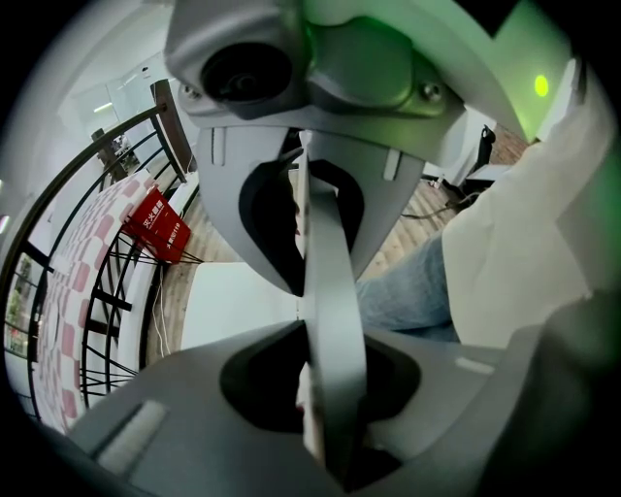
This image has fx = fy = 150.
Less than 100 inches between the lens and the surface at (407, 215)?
yes

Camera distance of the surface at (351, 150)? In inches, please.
~2.2 inches

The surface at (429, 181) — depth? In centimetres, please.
~172.4 centimetres

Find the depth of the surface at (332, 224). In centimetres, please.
~6.5 centimetres

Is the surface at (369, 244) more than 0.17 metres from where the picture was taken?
no

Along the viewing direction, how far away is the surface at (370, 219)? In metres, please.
~0.076 metres

